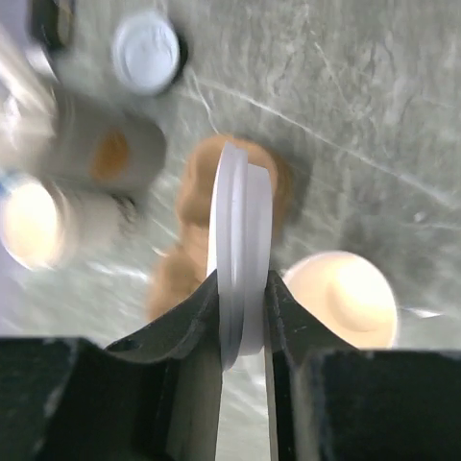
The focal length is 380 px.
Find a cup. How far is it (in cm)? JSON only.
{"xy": [50, 225], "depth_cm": 37.5}
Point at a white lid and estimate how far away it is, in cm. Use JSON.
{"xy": [146, 48], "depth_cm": 47.2}
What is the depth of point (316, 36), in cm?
40.0
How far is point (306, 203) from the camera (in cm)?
39.4
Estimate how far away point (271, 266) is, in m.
0.41
